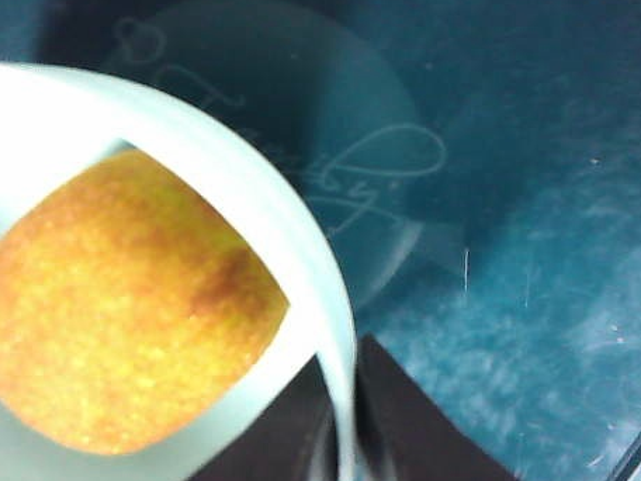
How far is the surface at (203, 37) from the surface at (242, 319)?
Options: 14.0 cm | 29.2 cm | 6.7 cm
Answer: 6.7 cm
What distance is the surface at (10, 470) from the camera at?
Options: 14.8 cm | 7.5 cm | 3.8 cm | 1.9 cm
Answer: 14.8 cm
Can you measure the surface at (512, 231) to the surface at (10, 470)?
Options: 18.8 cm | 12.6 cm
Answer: 12.6 cm
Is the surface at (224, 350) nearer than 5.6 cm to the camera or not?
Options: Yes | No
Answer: No
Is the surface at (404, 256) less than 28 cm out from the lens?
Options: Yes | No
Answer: Yes
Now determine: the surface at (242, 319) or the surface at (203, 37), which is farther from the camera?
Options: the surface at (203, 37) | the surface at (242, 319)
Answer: the surface at (203, 37)
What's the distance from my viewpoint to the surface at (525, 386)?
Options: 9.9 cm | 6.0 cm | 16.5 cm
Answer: 16.5 cm
